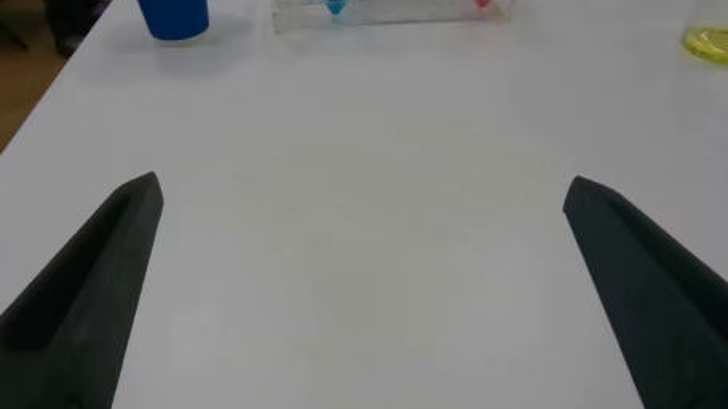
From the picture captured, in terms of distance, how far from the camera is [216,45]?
49.0 cm

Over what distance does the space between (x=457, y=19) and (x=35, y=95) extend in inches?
72.20

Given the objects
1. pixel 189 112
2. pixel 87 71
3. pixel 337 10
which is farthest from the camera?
pixel 337 10

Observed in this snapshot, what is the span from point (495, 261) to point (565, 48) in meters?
0.28

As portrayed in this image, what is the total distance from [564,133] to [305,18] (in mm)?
279

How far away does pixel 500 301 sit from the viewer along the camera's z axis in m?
0.27

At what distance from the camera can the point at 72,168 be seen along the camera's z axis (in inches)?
13.85

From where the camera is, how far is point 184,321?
10.23 inches

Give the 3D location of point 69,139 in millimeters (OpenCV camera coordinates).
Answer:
(-225, -50, 376)

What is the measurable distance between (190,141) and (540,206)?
247mm

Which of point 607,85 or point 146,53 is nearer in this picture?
point 607,85

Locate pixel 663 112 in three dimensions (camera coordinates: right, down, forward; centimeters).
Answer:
(22.4, -6.9, 40.5)

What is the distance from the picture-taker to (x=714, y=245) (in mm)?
306

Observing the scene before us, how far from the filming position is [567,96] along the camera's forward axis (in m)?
0.42

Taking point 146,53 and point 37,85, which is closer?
point 146,53

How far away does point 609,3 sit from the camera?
1.822 ft

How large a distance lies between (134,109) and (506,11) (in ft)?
1.22

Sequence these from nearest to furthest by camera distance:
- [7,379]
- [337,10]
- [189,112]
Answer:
1. [7,379]
2. [189,112]
3. [337,10]

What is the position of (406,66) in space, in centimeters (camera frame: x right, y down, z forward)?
(3.6, -12.1, 45.7)

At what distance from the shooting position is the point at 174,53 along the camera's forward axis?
0.48m

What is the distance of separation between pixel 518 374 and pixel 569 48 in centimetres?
34.3

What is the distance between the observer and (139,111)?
1.334 ft

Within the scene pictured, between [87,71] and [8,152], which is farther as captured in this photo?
[87,71]
